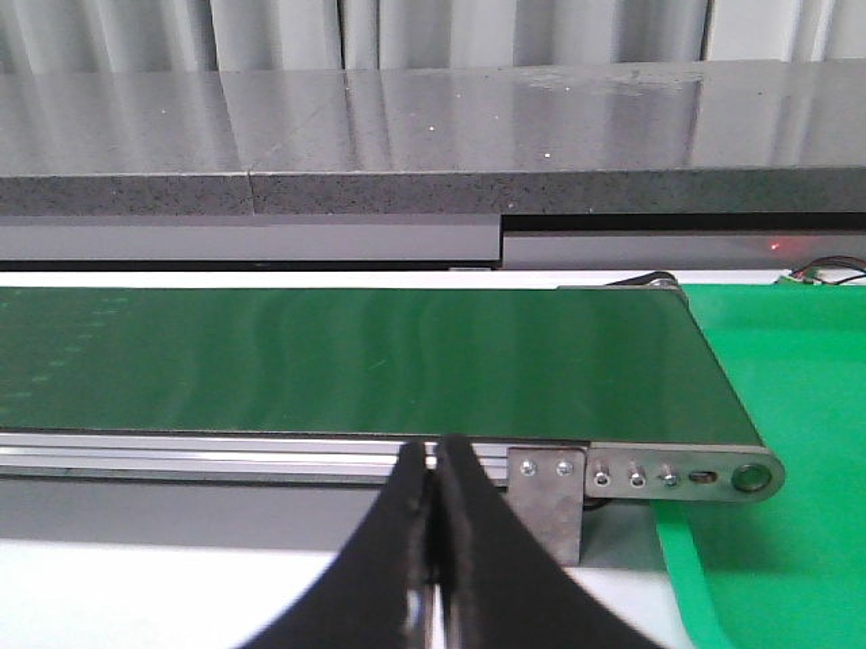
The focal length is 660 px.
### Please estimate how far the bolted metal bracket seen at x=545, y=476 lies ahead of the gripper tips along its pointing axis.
Estimated 15.1 cm.

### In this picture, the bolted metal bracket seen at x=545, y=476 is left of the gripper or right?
Going by the photo, right.

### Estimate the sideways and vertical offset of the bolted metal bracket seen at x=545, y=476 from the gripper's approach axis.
Shift 4.7 cm to the right and 10.1 cm down.

